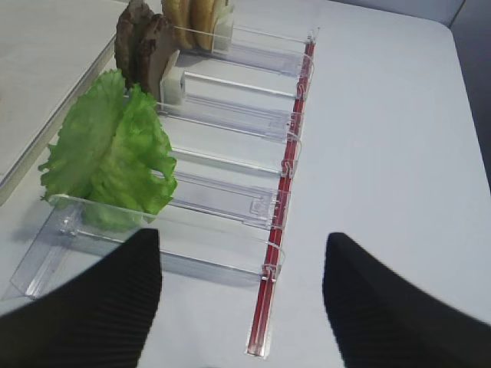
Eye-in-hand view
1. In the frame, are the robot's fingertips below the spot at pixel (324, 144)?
Yes.
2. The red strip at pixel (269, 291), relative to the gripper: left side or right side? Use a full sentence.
To bring the tool in line with the red strip at pixel (269, 291), nudge it right.
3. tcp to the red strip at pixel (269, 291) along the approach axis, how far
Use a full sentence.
For the fingertips to be even with the red strip at pixel (269, 291), the arm must advance 133 millimetres.
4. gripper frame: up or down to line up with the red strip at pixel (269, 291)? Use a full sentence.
To aim directly at the red strip at pixel (269, 291), the end effector must shift, in its own frame, down.
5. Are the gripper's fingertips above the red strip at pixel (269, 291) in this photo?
Yes.
